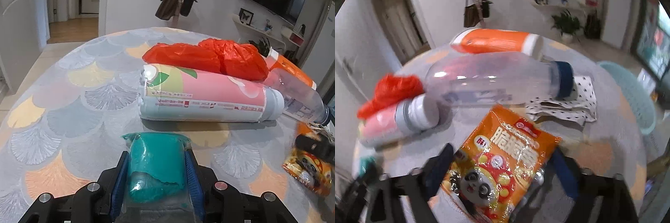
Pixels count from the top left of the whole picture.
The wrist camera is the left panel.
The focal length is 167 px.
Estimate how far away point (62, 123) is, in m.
0.141
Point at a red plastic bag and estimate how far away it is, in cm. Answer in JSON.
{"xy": [207, 56], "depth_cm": 15.0}
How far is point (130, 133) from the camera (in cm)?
14.8
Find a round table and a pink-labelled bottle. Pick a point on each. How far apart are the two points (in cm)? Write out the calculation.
Round table: pixel (50, 124), depth ≈ 13.8 cm
Pink-labelled bottle: pixel (207, 100), depth ≈ 13.6 cm
Gap across the image ≈ 14.8 cm
Depth gap = 13.8 − 13.6 = 0.2 cm
Total distance = √(gap across the image² + depth gap²) = √(14.8² + 0.2²) = 14.8 cm
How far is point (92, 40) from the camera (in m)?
0.254
